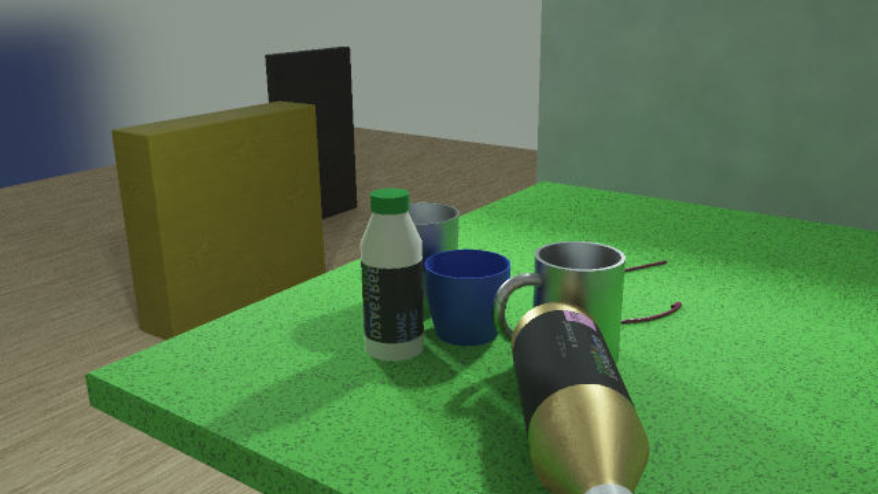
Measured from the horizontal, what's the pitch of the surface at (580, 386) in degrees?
7
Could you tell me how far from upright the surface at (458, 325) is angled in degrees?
12
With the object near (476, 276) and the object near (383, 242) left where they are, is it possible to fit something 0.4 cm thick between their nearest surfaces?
Yes.
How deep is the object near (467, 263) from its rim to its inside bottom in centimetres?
6.0
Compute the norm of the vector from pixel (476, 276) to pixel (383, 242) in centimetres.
12.4
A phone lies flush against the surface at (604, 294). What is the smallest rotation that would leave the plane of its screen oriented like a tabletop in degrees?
90
